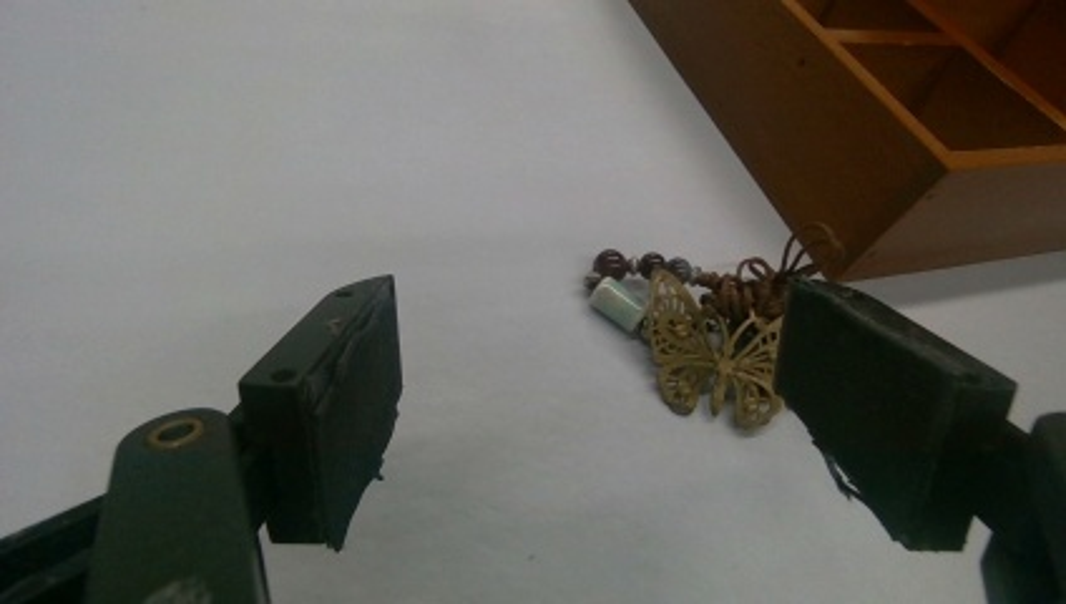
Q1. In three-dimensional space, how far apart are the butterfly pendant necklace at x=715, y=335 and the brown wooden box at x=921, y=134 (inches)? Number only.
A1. 3.1

